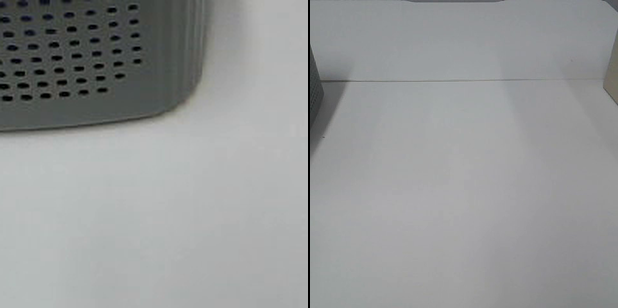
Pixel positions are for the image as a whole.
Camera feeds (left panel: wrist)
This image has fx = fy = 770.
Measure how far point (x=143, y=206) and point (x=61, y=70) are from each other. Report lengths in cm. Leave out the unit. -> 8.6
If you measured straight from point (x=73, y=20) to point (x=58, y=193) with a ruler, what would you get (cm)? Leave out the unit. -> 10.4
Please tell me the depth of point (x=61, y=70) as seen from the camera. Report lengths in cm. Leave out the unit. -> 40.7
Depth of point (x=58, y=193) from the viewer (cm)? Leave out the unit. -> 42.9
What's the distance to point (x=73, y=20) from the camera position (cm)? Leave out the unit. -> 37.3
depth check: point (x=217, y=14) vs point (x=185, y=212), which is farther -> point (x=217, y=14)
Work out how far point (x=270, y=218) is from the camera's viewpoint. Report lengths in cm. Leave out the unit. -> 41.2
